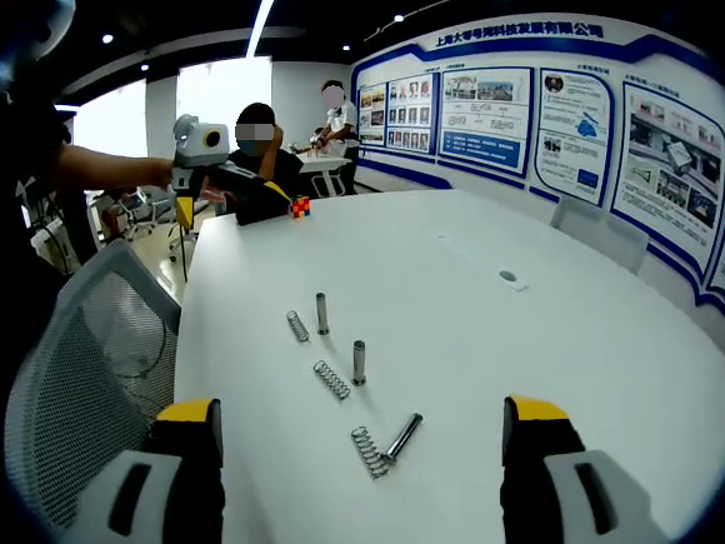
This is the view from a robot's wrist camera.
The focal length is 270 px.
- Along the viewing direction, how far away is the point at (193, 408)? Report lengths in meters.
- 0.08 metres.
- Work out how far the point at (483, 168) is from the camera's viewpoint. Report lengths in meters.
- 2.29 metres.
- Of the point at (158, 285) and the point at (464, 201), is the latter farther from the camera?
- Yep.
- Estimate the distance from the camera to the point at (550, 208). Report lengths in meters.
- 1.74 metres.
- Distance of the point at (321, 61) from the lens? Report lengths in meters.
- 3.68 metres.
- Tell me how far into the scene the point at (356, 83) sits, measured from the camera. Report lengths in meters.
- 3.91 metres.
